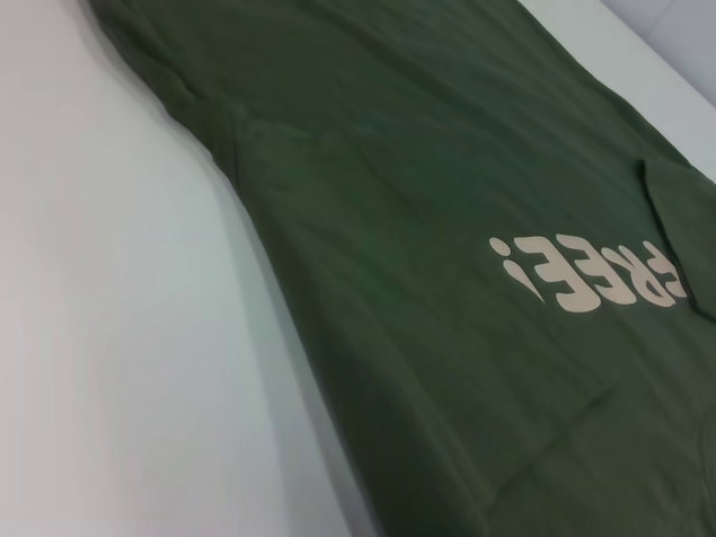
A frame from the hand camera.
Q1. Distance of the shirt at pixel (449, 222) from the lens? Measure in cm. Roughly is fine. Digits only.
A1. 36

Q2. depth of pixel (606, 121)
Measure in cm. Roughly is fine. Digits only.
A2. 60

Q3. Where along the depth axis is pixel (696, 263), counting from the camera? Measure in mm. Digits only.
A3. 476

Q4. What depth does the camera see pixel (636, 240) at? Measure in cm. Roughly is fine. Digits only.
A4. 46

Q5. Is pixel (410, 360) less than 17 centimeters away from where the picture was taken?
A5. no

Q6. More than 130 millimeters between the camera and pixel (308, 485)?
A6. yes

